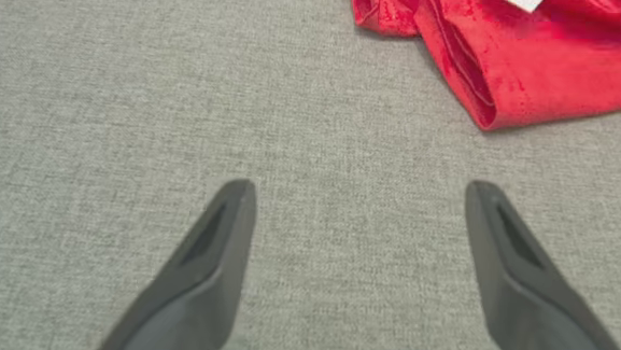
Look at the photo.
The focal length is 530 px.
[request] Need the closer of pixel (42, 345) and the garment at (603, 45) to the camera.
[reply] Pixel (42, 345) is nearer the lens.
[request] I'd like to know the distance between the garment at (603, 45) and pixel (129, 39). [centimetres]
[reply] Best guess: 19.0 cm.
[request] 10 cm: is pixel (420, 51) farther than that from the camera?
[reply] Yes
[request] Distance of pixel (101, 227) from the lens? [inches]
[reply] Estimated at 6.0 in.
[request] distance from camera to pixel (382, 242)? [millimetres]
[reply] Its depth is about 155 mm.
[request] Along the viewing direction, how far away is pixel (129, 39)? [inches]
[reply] The depth is 8.1 in.
